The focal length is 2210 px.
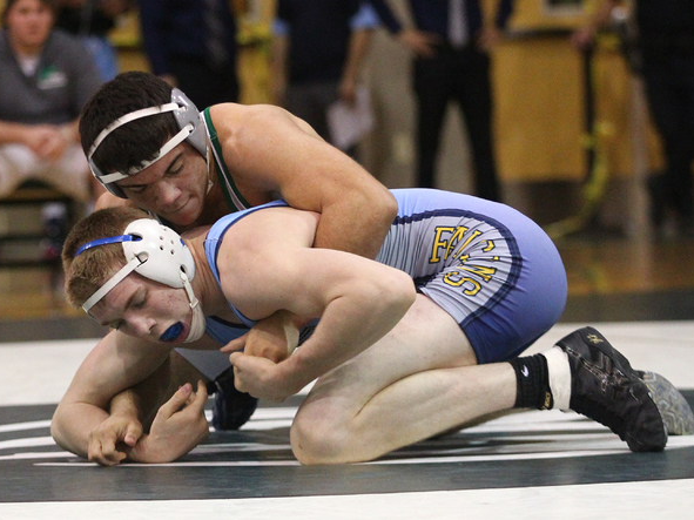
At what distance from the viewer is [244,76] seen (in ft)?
50.2

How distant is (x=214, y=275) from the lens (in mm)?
3863

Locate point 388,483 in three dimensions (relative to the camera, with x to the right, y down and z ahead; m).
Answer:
(0.06, 0.34, 3.34)

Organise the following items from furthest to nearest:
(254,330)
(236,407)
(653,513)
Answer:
(236,407) → (254,330) → (653,513)

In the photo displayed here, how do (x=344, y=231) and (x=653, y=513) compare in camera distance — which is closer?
(x=653, y=513)

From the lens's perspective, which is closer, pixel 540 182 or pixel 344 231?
pixel 344 231

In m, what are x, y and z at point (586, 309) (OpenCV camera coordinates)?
(0.84, 0.17, 7.77)

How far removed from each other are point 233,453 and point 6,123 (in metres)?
6.01

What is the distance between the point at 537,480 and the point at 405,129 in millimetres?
12237

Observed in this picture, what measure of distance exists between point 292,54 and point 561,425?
26.7 feet

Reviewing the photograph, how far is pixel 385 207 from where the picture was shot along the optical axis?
3957 mm

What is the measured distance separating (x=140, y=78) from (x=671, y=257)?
7.18 m

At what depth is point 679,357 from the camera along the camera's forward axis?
5775 mm

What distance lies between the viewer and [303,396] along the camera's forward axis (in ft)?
17.9

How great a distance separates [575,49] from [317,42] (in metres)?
3.13

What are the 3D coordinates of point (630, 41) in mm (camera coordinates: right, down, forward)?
(1687, -1302, 13190)

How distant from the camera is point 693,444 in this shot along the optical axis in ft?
12.5

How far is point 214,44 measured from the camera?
35.1ft

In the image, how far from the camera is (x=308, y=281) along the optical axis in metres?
3.56

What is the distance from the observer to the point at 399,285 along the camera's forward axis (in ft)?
11.7

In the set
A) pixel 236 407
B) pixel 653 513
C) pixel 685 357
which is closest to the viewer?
pixel 653 513

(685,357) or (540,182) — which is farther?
(540,182)

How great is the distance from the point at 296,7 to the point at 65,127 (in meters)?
2.36
